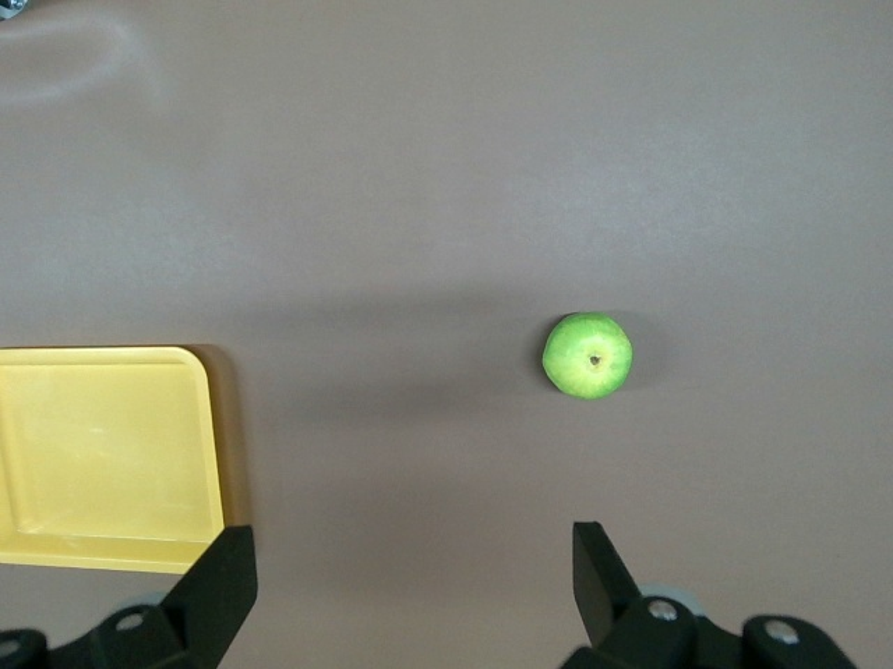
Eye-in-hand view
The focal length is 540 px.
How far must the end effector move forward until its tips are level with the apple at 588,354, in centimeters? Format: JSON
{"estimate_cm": 29.4}
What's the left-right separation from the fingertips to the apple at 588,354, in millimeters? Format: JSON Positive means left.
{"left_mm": -130}
